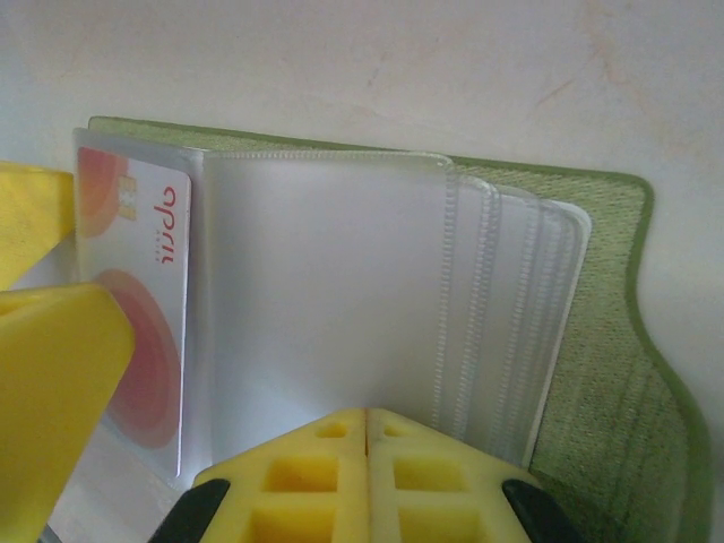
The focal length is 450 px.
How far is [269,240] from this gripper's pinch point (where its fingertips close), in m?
0.047

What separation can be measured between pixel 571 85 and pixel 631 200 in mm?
20

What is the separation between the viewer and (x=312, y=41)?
0.095 meters

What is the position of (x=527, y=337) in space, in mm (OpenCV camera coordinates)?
(29, 12, 77)

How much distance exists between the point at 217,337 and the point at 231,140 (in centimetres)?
5.0

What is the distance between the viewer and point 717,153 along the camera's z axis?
61 mm

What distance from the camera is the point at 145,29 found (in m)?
0.125

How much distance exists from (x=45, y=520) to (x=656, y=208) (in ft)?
0.334

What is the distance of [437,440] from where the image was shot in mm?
76

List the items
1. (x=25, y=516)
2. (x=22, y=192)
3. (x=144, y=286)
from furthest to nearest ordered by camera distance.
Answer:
(x=22, y=192), (x=144, y=286), (x=25, y=516)

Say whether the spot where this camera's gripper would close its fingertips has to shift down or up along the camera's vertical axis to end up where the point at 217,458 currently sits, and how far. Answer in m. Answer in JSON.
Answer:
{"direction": "down", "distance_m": 0.019}

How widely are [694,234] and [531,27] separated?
0.041m

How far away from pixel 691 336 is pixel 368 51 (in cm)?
7.5

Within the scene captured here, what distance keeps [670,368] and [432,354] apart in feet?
0.126

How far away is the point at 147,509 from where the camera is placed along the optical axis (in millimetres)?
168

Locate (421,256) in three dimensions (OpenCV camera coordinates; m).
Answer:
(0.012, -0.003, 0.084)

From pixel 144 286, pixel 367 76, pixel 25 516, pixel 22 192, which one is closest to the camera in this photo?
pixel 25 516

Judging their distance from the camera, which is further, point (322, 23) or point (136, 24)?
point (136, 24)

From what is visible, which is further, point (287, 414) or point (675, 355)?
point (287, 414)

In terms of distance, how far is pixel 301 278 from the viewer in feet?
0.325

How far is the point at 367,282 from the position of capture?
91 millimetres

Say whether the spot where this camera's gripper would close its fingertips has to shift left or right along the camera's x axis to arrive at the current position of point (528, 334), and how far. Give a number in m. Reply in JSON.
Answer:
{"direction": "right", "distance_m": 0.028}

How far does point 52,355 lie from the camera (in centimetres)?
6.7

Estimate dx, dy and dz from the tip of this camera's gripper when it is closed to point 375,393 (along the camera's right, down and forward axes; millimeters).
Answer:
(2, -8, 1)

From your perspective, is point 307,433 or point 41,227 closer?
point 307,433

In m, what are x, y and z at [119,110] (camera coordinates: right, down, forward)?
(-0.075, -0.050, 0.137)

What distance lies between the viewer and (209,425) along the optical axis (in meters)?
0.124
